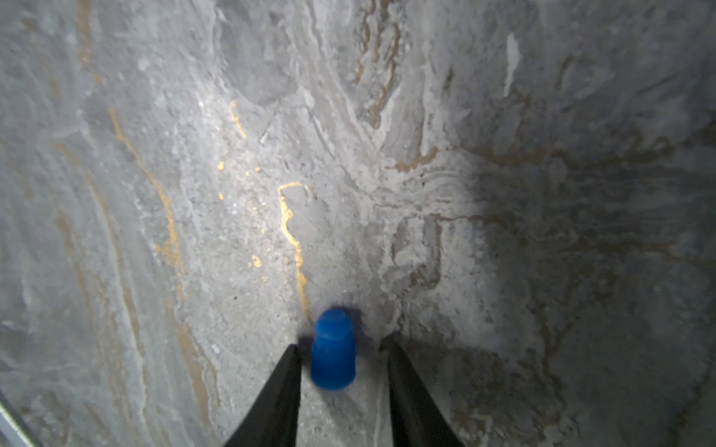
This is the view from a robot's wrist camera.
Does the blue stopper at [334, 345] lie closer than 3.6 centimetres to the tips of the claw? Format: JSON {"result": true}
